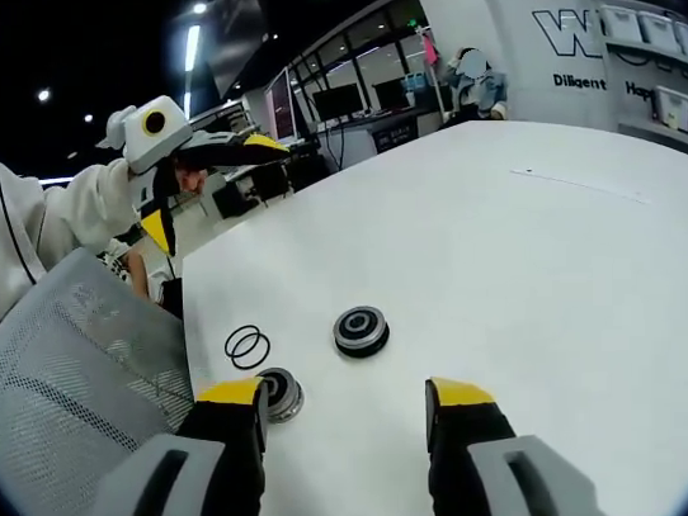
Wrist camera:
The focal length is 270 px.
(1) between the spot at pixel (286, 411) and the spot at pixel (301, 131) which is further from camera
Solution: spot at pixel (301, 131)
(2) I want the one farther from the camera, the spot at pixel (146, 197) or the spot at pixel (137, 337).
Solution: spot at pixel (137, 337)
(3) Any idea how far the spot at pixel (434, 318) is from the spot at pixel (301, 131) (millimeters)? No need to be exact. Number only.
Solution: 756
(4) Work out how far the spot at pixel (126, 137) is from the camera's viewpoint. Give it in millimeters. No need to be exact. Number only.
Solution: 178
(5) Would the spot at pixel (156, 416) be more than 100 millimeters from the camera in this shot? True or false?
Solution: True
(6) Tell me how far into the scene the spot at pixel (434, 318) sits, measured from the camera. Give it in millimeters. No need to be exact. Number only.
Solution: 207
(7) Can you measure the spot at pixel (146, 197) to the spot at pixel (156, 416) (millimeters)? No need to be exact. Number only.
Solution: 204
